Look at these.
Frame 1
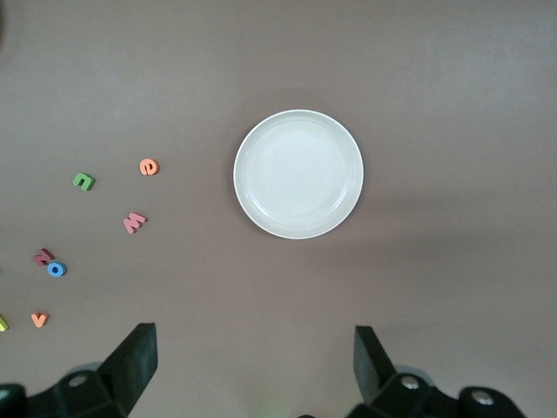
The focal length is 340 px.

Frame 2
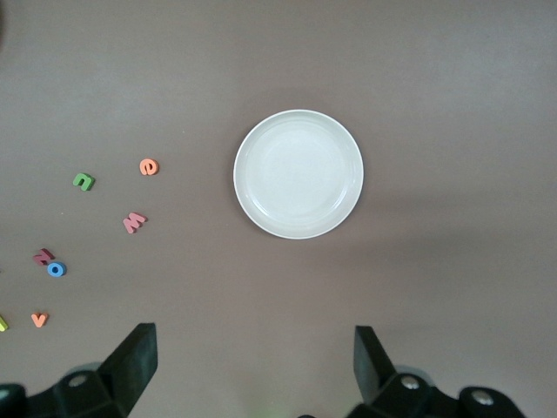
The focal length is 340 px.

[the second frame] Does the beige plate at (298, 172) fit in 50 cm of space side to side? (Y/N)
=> Y
